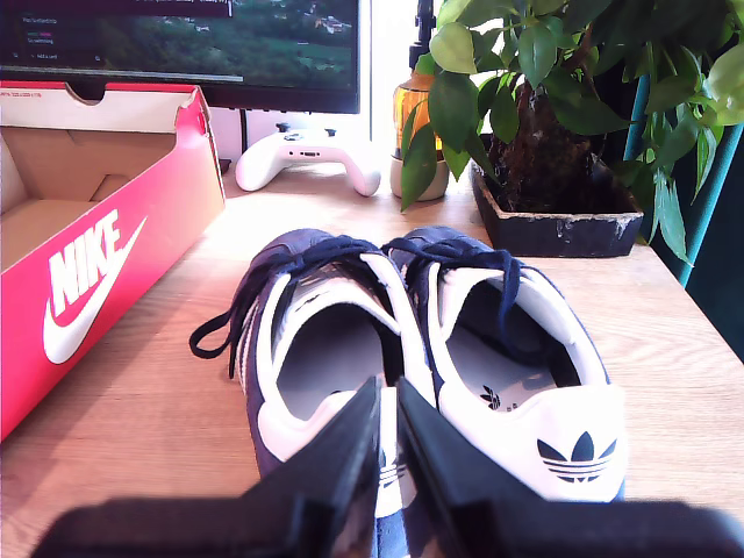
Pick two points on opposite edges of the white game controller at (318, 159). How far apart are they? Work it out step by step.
Physical size ≈ 15.1 cm
Edge pixels: (241, 156), (380, 163)
Size in pixels = √((380 - 241)² + (163 - 156)²) = 139 px
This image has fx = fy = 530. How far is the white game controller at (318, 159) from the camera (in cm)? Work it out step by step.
Depth = focal length · physical size / size in pixels = 530 · 15.1 / 139 = 57.6 cm
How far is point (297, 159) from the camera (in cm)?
59.1
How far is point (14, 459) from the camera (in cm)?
27.4
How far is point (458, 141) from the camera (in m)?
0.427
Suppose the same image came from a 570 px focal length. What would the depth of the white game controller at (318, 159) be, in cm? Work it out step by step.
Depth = focal length · physical size / size in pixels = 570 · 15.1 / 139 = 61.9 cm
